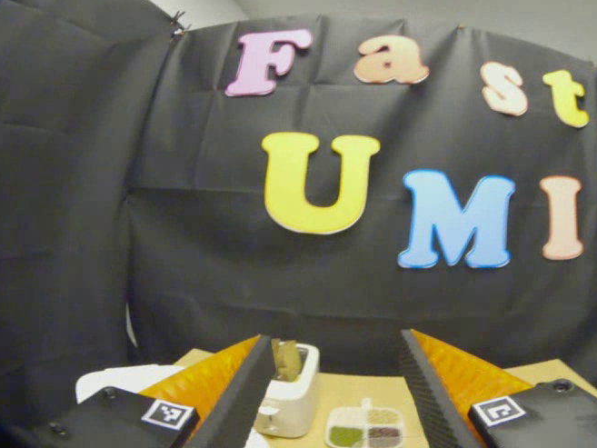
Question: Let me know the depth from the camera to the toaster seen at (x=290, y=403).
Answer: roughly 17.1 in

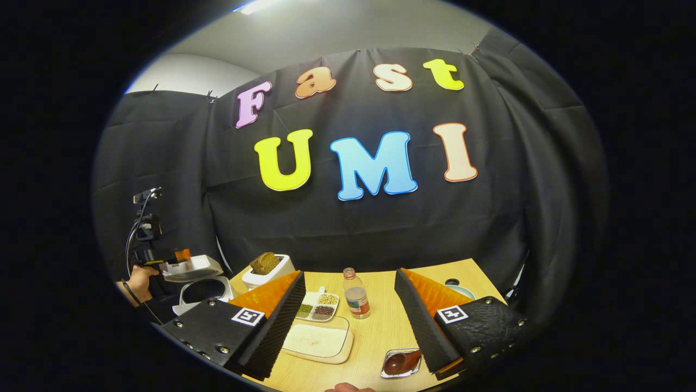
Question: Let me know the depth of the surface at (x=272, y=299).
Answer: roughly 3.5 in

